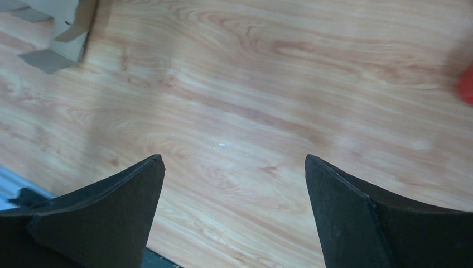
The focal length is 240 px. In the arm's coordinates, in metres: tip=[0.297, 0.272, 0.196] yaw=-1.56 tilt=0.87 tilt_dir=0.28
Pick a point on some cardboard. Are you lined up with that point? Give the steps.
Cardboard: pixel (71, 12)
Where the gripper would land if lowered straight down: (273, 139)
Gap right in the picture: about -0.307 m
Gap up in the picture: about 0.197 m
Picture right, in the arm's axes = (cos(yaw), sin(yaw)) = (cos(-1.56), sin(-1.56)) = (0.011, -1.000)
Picture up, in the arm's axes = (-sin(yaw), cos(yaw)) = (1.000, 0.011)
Move = gap right * picture right + gap up * picture up = -0.307 * (0.011, -1.000) + 0.197 * (1.000, 0.011) = (0.194, 0.309) m
Target = tip + move = (0.297, 0.272) + (0.194, 0.309) = (0.491, 0.581) m
Length of the move = sqrt(0.194^2 + 0.309^2) = 0.365 m
Lined up (within 0.02 m)? 0.365 >= 0.02, so no
